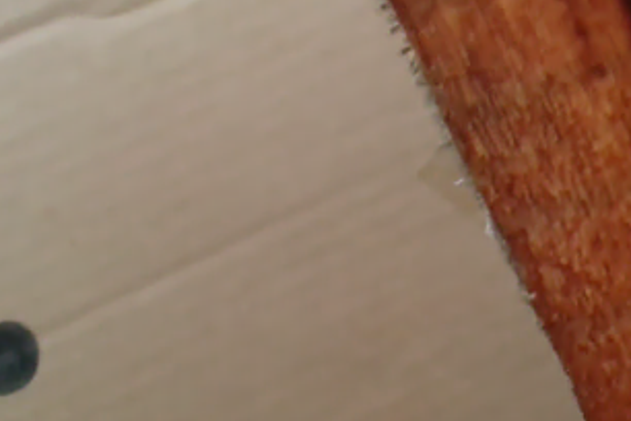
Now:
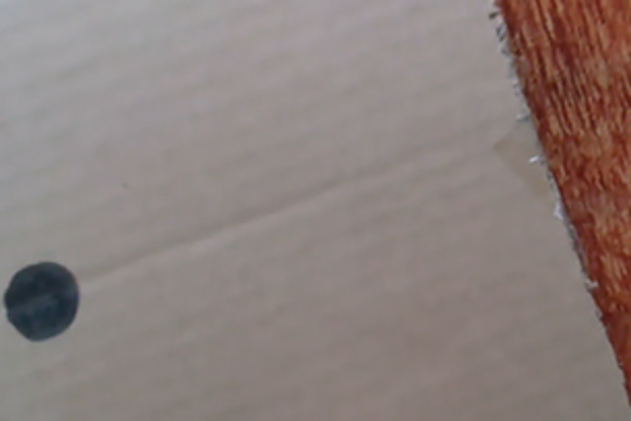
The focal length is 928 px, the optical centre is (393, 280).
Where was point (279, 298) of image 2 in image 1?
[226, 336]
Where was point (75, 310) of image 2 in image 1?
[36, 364]
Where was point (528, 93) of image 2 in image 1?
[450, 120]
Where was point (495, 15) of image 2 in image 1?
[408, 50]
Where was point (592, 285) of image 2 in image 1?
[531, 297]
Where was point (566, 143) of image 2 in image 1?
[492, 163]
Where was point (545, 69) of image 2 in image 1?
[463, 95]
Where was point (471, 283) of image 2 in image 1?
[410, 306]
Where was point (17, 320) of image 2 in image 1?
out of view
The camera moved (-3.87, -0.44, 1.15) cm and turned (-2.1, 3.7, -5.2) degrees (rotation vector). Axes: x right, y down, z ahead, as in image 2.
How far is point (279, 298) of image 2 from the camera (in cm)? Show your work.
Match in image 1: (226, 336)
Lens distortion: small
With the camera's turn undone = (226, 336) rotated by (2.1, -3.7, 5.2) degrees = (161, 284)
Parallax in x = 161 − 279 = -118 px
Pixels from centre = 161 − 393 = -232 px
Depth = (focal length × move right − pixels from centre × move ahead) / parallax = (928 × (-3.87) − (-232) × 1.15) / (-118) = (-3591.36 − (-266.8)) / (-118) = -3324.56 / (-118) = 28.2 cm
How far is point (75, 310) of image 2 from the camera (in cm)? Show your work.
Match in image 1: (36, 364)
Lens distortion: small
With the camera's turn undone = (36, 364) rotated by (2.1, -3.7, 5.2) degrees = (-39, 295)
Parallax in x = -39 − 75 = -114 px
Pixels from centre = -39 − 393 = -432 px
Depth = (focal length × move right − pixels from centre × move ahead) / parallax = (928 × (-3.87) − (-432) × 1.15) / (-114) = (-3591.36 − (-496.8)) / (-114) = -3094.56 / (-114) = 27.1 cm
